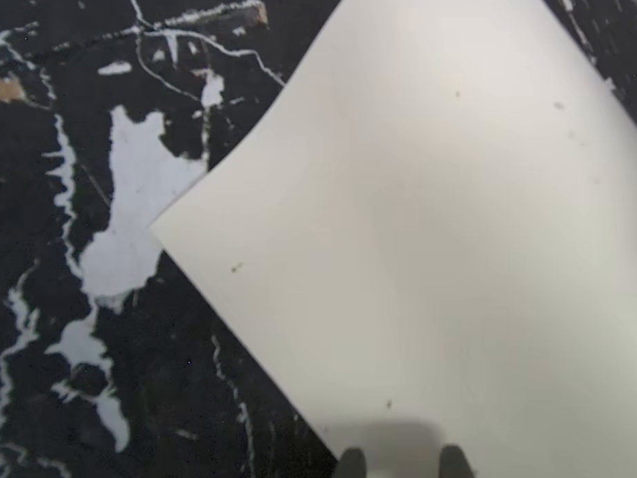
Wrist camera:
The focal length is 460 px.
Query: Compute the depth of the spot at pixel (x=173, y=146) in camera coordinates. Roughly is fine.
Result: 115 millimetres.
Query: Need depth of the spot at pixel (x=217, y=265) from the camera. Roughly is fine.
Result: 110 millimetres.
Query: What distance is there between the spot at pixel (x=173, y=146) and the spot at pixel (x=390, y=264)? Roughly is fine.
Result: 57 millimetres.
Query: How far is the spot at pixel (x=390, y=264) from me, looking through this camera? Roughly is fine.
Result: 110 millimetres.
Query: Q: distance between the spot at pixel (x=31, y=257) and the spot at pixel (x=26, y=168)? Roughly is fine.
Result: 19 millimetres.
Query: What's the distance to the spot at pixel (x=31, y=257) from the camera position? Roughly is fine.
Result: 111 millimetres.
